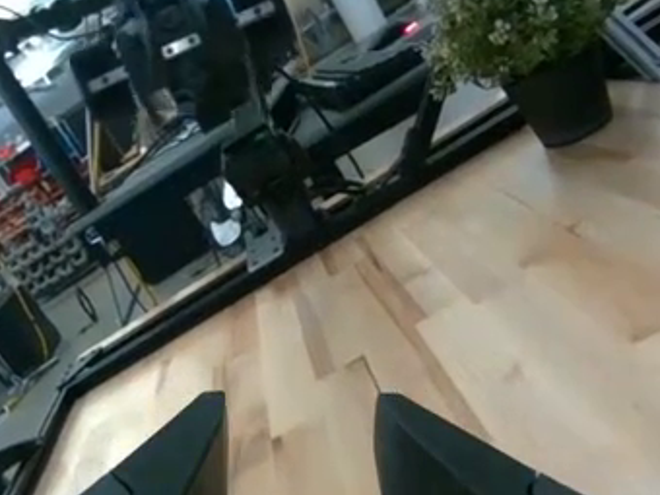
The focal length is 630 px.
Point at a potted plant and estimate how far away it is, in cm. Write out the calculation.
Pixel: (523, 6)
Opposite edges: (429, 51), (600, 51)
Apparent span = 600 − 429 = 171 px
Physical span ≈ 14.5 cm
Depth = focal length × physical span ÷ apparent span = 630 × 14.5 ÷ 171 = 53.4 cm
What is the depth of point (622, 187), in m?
0.373
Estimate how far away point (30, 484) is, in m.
0.640
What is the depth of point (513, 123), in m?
0.687
